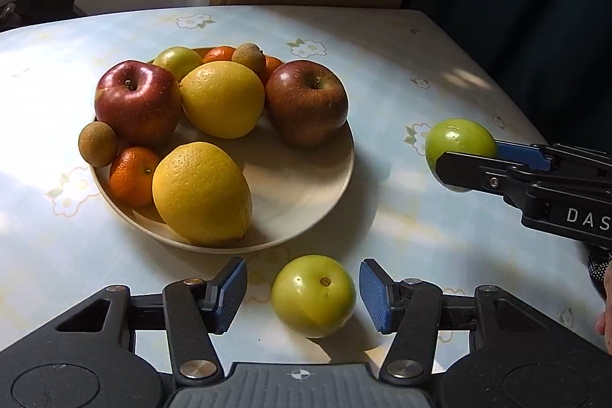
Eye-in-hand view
[request] If the big lemon at (x=199, y=189) and the small brown fruit at (x=97, y=141) swapped places, which way would the small brown fruit at (x=97, y=141) have to move across the image, right or left?
[reply] right
[request] Scanning the picture left to right like English text, which would you reach first, the small brown fruit at (x=97, y=141) or the big lemon at (x=199, y=189)?
[reply] the small brown fruit
[request] Which of the small brown fruit at (x=97, y=141) or the big lemon at (x=199, y=189) would be the wrong answer to 'which is bigger in real life?'
[reply] the small brown fruit
[request] If someone wrote a minus sign in front of their answer for the length of the small brown fruit at (x=97, y=141) minus the length of the big lemon at (x=199, y=189), did they err?
[reply] no
